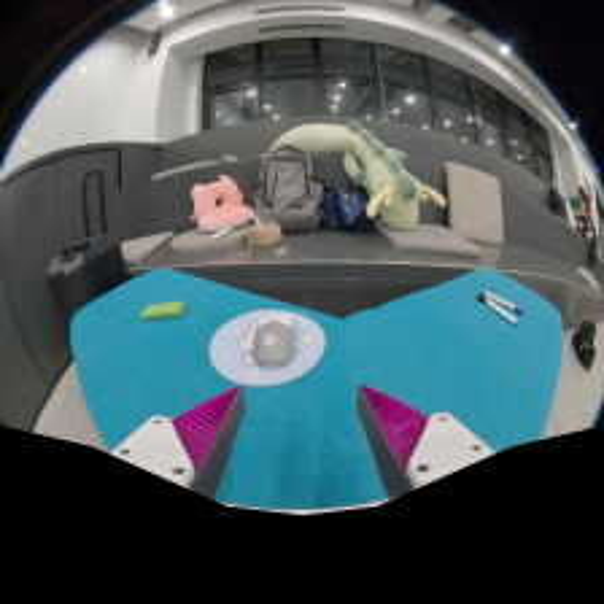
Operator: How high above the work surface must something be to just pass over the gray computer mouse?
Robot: around 50 millimetres
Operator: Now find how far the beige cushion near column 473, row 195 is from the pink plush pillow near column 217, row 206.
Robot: around 1490 millimetres
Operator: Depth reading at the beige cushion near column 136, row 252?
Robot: around 898 millimetres
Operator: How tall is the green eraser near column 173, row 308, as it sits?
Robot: around 23 millimetres
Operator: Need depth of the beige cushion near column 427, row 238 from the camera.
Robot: around 903 millimetres
